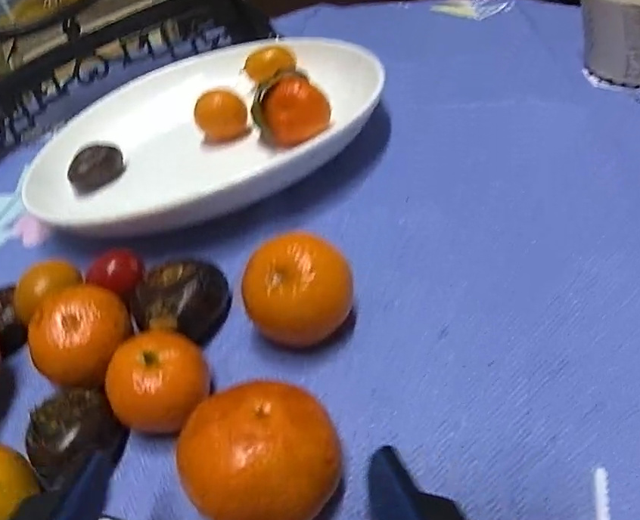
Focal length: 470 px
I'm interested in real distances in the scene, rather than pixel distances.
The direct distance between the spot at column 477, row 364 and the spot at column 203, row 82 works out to 13 inches.
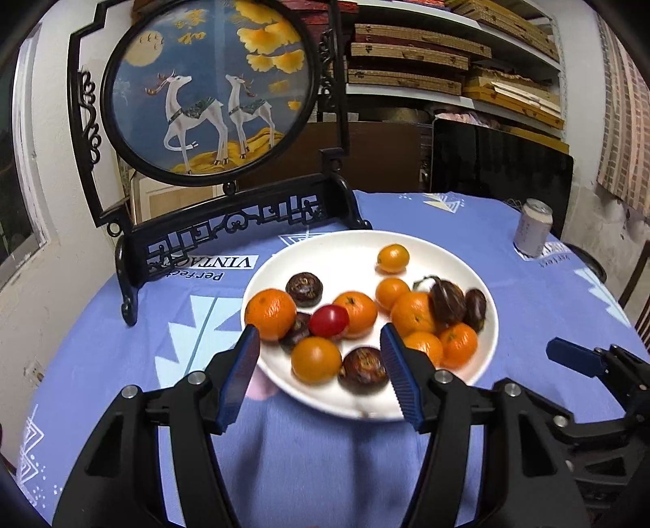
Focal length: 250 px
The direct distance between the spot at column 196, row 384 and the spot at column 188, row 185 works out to 12 inches.
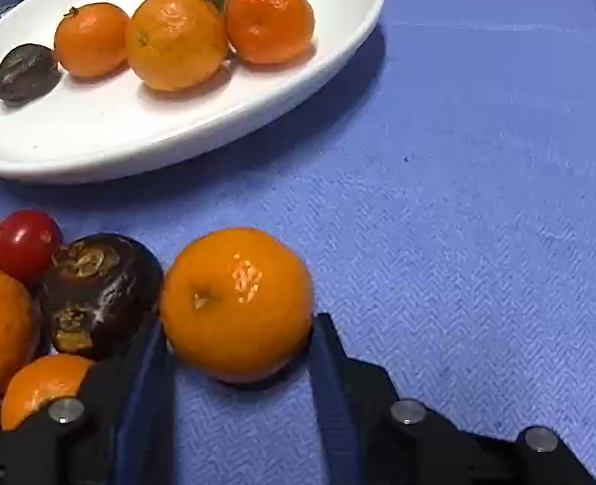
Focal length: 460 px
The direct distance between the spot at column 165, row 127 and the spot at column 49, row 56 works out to 4 inches.
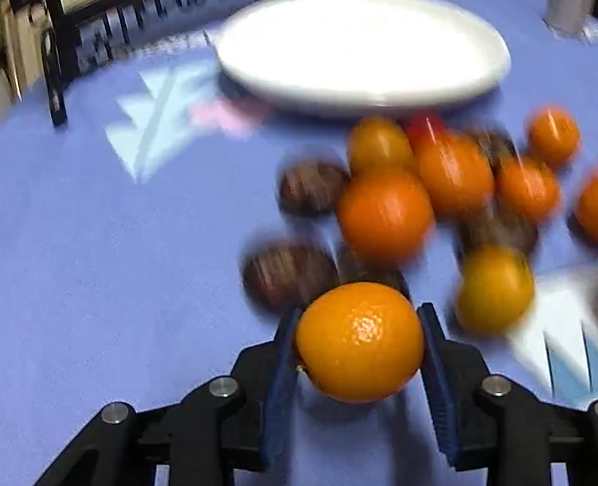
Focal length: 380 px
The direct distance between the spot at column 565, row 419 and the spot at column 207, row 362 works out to 6 inches.
